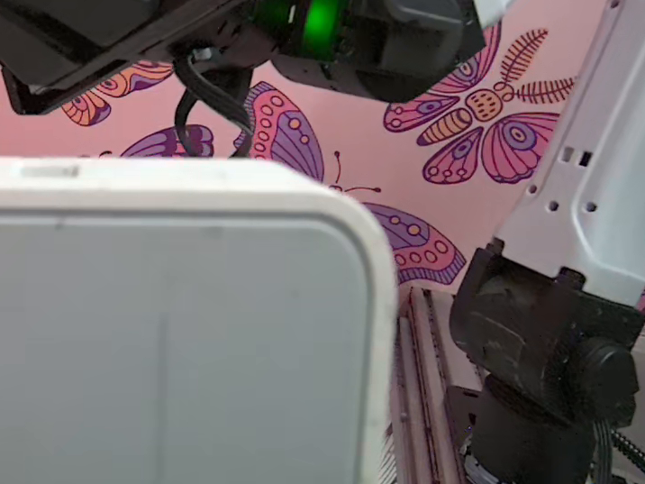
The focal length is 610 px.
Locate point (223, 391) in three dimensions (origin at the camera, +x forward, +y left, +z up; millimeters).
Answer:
(76, 12, -17)

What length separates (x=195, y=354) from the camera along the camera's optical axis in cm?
7.3

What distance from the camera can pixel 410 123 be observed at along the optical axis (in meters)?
0.74

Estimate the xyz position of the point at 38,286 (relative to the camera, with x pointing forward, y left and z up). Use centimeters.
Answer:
(6.5, 3.1, -0.5)

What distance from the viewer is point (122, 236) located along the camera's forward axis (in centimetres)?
6.7

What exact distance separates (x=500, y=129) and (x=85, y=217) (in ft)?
2.33

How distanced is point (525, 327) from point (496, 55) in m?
0.36

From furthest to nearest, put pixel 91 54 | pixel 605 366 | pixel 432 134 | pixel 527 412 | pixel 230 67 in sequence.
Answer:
pixel 432 134, pixel 527 412, pixel 605 366, pixel 230 67, pixel 91 54

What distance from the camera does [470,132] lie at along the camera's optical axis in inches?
29.19

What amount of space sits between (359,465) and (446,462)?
1.473 feet

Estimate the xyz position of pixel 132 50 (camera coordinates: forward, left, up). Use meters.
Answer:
(0.162, 0.051, 0.050)

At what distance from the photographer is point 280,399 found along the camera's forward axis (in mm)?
79

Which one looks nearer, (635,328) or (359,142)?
(635,328)

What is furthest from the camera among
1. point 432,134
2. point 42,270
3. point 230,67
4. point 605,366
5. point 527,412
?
point 432,134

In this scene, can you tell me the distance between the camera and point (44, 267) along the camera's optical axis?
64 mm

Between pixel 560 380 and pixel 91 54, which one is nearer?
pixel 91 54

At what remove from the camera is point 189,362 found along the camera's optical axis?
73 millimetres

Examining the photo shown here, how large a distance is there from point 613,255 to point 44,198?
0.40 meters

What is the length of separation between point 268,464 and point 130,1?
11.4cm

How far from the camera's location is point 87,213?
0.213 ft

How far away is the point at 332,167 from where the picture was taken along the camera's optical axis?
30.02 inches

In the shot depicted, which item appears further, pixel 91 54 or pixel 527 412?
pixel 527 412
